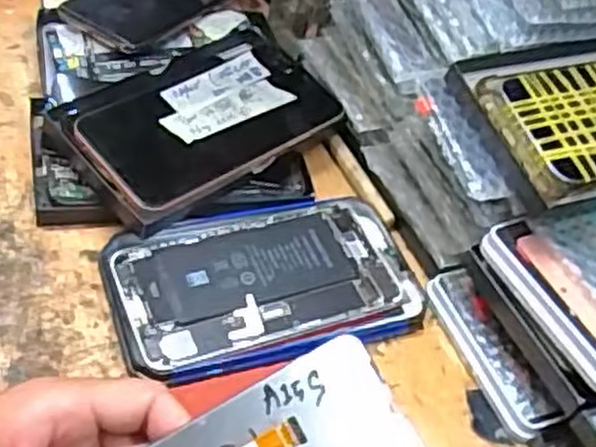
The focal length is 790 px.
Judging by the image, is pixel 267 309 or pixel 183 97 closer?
pixel 267 309

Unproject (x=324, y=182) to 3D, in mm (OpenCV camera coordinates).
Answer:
(16, -28, 522)

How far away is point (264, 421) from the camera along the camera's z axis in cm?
32.3

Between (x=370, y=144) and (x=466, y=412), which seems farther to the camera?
(x=370, y=144)

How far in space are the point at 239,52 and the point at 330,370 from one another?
0.888 feet

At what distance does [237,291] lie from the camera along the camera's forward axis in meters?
0.44

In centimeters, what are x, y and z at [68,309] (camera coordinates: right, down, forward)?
(-12.4, 4.6, 41.8)

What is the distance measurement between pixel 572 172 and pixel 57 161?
28.5 cm

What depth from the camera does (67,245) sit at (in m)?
0.44

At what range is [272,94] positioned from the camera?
0.51 metres

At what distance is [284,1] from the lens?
60.1 centimetres

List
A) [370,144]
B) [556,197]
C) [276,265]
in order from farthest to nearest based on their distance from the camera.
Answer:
[370,144], [276,265], [556,197]

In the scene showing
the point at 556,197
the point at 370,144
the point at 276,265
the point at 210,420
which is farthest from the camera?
the point at 370,144

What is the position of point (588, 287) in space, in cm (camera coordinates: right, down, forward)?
(14.1, 3.0, 40.7)

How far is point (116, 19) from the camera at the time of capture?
21.21 inches

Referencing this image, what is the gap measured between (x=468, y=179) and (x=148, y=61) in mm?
230

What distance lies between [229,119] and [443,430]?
214 millimetres

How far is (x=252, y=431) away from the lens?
1.045 feet

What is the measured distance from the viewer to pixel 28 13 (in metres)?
0.56

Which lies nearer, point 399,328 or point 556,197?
point 556,197

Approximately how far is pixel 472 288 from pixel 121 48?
274 millimetres

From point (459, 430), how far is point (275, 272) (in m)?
0.13

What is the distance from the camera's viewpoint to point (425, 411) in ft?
1.43
